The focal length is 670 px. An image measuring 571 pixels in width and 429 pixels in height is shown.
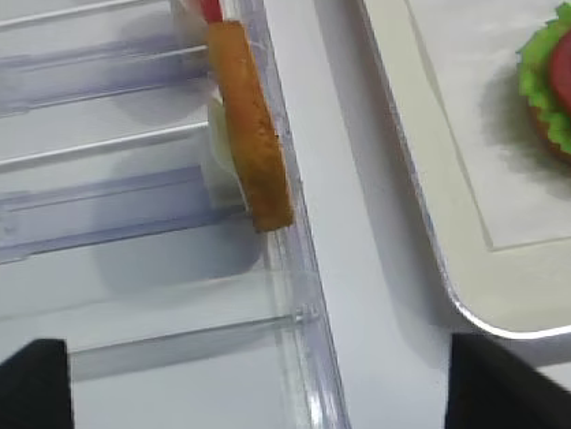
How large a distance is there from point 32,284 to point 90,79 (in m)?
0.133

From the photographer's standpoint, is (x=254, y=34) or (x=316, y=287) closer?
(x=316, y=287)

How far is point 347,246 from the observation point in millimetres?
339

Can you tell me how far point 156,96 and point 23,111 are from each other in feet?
0.259

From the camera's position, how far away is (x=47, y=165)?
1.218 feet

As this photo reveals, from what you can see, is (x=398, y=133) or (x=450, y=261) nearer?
(x=450, y=261)

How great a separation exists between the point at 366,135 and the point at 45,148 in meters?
0.181

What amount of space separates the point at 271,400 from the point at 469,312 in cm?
9.7

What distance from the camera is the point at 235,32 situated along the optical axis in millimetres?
285

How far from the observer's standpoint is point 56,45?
41.4 cm

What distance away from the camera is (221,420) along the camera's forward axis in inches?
11.81

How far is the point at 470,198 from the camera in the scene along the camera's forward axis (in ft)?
1.133

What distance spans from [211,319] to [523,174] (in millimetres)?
175

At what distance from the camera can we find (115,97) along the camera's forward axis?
392 millimetres

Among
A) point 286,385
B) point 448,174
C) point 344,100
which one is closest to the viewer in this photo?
point 286,385

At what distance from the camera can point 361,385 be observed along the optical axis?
305 mm

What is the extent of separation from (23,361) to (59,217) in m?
0.265

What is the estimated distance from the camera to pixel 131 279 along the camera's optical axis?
1.102 ft

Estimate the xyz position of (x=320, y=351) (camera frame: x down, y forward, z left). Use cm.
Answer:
(6.4, 31.3, -1.6)

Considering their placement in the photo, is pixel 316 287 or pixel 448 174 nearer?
pixel 316 287

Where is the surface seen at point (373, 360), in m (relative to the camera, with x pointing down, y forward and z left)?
(0.067, 0.310, -0.041)

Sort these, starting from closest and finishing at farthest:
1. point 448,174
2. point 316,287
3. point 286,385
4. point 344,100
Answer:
point 286,385, point 316,287, point 448,174, point 344,100

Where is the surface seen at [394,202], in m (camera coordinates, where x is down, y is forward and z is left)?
(-0.006, 0.349, -0.056)
